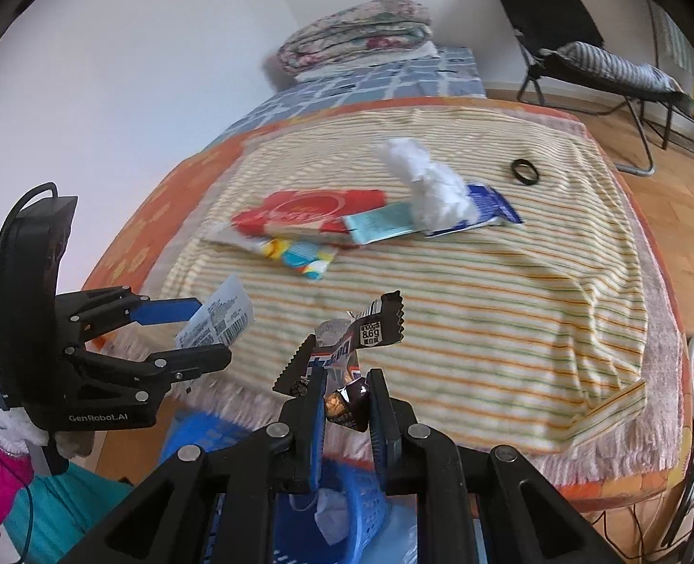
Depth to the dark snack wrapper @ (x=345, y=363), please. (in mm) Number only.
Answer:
110
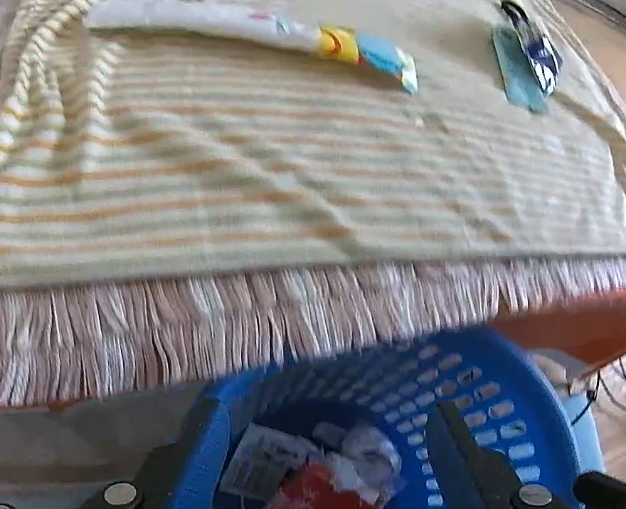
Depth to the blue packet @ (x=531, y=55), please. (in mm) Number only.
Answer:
298
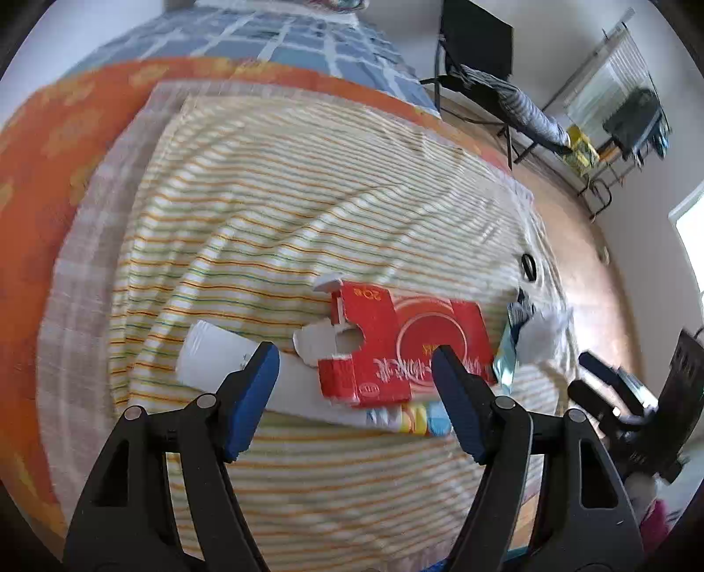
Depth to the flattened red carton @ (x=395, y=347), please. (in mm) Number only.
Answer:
161
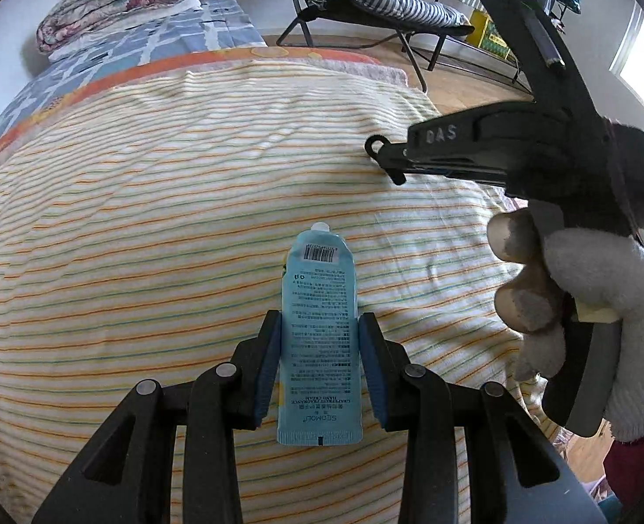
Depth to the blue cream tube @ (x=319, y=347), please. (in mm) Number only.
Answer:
115
